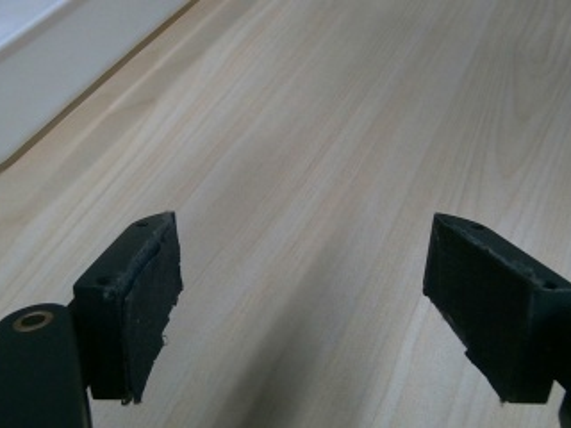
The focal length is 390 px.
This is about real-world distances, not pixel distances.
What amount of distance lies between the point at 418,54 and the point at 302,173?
0.369 ft

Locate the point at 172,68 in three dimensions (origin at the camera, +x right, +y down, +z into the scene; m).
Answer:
(-0.061, -0.078, 0.204)

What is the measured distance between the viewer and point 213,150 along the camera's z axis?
0.182 meters

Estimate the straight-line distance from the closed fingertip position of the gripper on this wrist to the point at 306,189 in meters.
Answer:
0.066

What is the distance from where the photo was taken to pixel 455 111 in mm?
210

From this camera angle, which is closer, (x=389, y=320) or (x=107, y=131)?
(x=389, y=320)

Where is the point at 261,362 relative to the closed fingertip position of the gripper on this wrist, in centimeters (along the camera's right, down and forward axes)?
(-1.4, 4.7, 2.7)

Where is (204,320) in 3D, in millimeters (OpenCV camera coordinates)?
(-31, 40, 146)

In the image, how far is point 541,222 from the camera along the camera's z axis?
18.2 centimetres

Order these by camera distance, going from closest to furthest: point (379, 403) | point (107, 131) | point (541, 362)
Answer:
point (541, 362)
point (379, 403)
point (107, 131)

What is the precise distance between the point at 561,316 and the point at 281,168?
129 mm

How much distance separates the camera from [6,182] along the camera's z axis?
6.44 inches

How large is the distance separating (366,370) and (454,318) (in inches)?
2.51

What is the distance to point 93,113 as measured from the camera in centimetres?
18.5

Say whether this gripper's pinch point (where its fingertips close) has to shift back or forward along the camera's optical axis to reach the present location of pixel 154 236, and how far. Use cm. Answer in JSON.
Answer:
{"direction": "back", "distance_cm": 3.0}

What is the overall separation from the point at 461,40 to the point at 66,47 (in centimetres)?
21.7

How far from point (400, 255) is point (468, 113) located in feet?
0.317

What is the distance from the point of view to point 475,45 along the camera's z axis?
0.778 ft

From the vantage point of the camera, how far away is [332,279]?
0.159 meters

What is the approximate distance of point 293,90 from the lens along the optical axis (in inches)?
8.08

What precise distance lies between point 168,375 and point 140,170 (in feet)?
0.294

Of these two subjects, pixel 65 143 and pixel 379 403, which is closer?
pixel 379 403

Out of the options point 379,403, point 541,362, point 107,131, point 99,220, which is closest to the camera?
point 541,362

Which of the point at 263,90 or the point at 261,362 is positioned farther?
the point at 263,90

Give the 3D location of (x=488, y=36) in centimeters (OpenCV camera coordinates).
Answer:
(12.5, -11.0, 24.3)

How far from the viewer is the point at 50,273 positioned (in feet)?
0.484

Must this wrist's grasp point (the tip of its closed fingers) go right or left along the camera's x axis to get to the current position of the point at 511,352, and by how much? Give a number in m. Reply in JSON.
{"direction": "right", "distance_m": 0.037}
